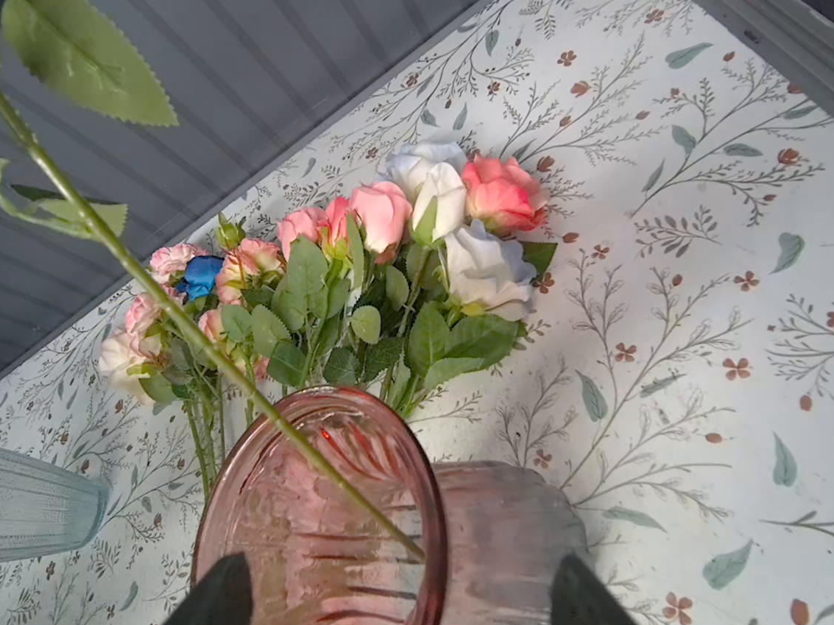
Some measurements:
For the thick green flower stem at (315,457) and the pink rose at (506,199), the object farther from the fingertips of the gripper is the pink rose.
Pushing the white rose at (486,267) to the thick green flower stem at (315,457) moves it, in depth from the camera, closer
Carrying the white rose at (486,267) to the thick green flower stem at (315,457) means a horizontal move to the left in the frame.
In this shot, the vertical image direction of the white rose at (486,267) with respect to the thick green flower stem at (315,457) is up.
